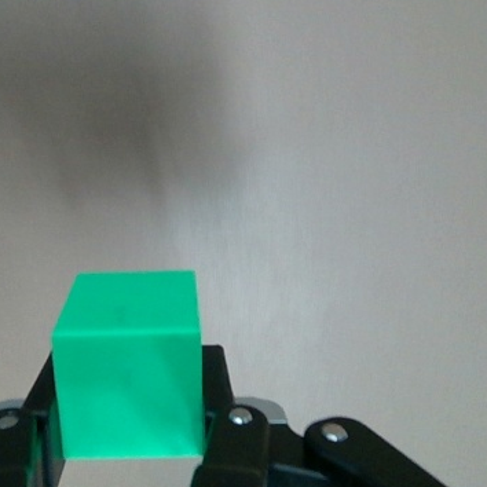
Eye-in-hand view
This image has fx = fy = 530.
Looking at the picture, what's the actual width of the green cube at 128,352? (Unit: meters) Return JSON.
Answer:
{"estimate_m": 0.035}
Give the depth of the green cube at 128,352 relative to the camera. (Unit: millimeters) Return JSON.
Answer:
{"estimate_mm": 123}
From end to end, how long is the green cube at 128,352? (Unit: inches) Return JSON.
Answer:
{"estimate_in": 2.0}
